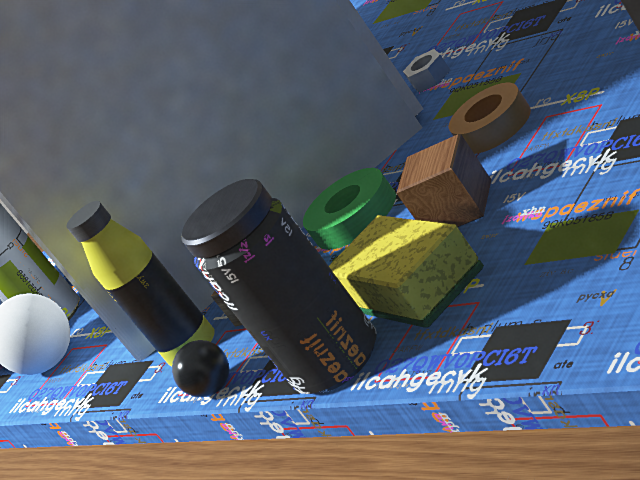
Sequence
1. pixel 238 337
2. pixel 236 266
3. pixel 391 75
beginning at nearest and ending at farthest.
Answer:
pixel 236 266
pixel 238 337
pixel 391 75

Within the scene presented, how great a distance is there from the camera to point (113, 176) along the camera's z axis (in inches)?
46.31

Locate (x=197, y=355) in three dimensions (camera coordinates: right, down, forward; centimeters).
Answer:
(-8.4, 7.9, 108.5)

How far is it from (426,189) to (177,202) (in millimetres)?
219

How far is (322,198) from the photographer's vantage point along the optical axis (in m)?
1.211

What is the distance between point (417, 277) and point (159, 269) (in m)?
0.235

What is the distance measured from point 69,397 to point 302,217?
0.231m

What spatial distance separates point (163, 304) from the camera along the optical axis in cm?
115.0

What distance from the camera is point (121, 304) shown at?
1153 millimetres

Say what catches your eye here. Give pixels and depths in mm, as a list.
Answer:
- bottle (139, 282): 1140 mm
- nut (426, 70): 1299 mm

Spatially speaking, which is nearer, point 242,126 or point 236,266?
point 236,266

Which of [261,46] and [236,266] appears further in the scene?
[261,46]

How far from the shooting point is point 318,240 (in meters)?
1.180

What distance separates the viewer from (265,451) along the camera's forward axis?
2.316 meters

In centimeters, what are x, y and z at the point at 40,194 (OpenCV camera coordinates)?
(-20.5, -3.3, 116.0)

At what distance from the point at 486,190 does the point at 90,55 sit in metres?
0.303

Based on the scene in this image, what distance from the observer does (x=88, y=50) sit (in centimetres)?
114.7

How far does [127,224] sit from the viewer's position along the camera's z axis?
1.189 m
